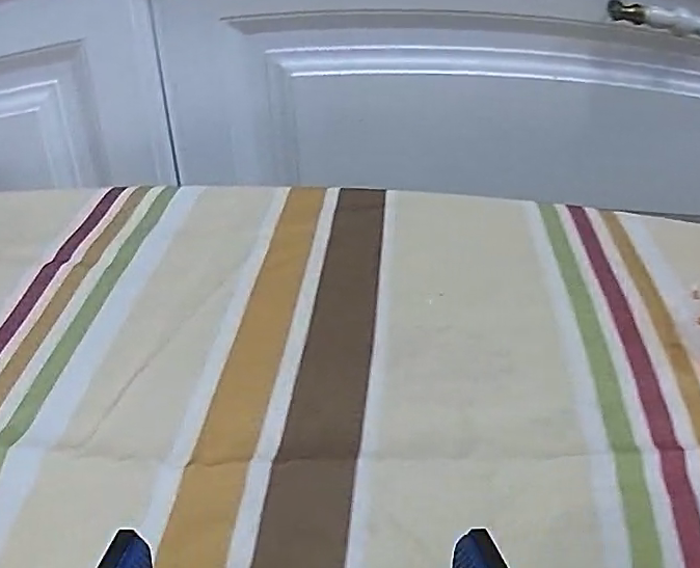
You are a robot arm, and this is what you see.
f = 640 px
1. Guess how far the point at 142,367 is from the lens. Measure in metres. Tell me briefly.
In camera coordinates, the point at 142,367 has a depth of 0.269 metres.
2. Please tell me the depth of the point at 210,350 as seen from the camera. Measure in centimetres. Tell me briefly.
The camera is separated from the point at 210,350 by 27.7 centimetres.
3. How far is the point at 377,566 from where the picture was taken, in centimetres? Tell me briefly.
The point at 377,566 has a depth from the camera of 18.6 centimetres.
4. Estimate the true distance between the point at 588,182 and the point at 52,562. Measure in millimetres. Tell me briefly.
From the point at 588,182 to the point at 52,562 it is 479 millimetres.
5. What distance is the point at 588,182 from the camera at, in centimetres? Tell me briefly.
From the viewpoint of this photo, the point at 588,182 is 51.0 centimetres away.
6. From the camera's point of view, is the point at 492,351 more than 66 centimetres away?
No.
